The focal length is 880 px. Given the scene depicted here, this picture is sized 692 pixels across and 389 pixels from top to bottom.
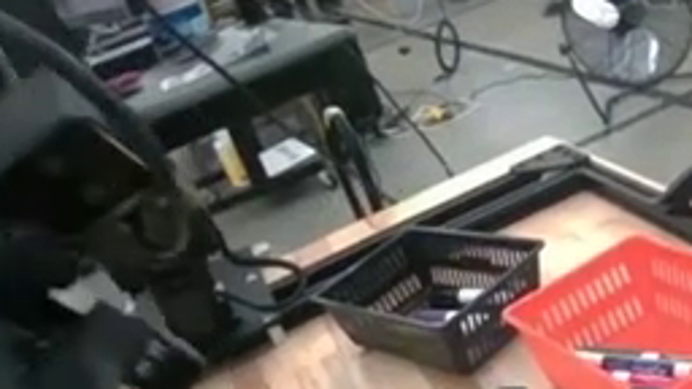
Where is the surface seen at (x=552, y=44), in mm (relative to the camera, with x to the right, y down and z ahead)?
(1055, -760, 4412)

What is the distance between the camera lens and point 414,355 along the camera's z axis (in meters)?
0.621

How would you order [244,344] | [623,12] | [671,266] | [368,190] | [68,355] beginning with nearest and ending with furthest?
[68,355] < [671,266] < [244,344] < [368,190] < [623,12]

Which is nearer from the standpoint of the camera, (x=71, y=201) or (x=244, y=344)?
(x=71, y=201)

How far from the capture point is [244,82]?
121.8cm

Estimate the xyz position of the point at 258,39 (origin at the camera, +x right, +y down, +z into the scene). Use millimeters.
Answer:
(-123, -228, 1363)

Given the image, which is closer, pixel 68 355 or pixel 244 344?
pixel 68 355

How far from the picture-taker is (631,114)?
3409 mm

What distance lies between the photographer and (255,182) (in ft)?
12.317

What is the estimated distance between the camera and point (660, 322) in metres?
0.541

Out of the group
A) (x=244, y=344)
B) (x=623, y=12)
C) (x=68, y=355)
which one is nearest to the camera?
(x=68, y=355)

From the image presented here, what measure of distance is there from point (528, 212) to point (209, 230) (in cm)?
28.3

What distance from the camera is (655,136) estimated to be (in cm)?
312.7

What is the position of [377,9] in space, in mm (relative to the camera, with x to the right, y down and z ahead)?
(219, -1151, 5645)

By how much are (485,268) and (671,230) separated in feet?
0.486

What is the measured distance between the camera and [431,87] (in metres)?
4.569

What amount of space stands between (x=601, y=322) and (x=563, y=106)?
329.3 cm

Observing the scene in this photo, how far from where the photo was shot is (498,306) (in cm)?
59.1

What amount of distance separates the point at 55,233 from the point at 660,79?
3.534 meters

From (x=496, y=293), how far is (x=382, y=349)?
0.113m

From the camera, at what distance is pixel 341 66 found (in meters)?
1.272

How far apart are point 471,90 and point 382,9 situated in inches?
57.44

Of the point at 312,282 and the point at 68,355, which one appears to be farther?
the point at 312,282
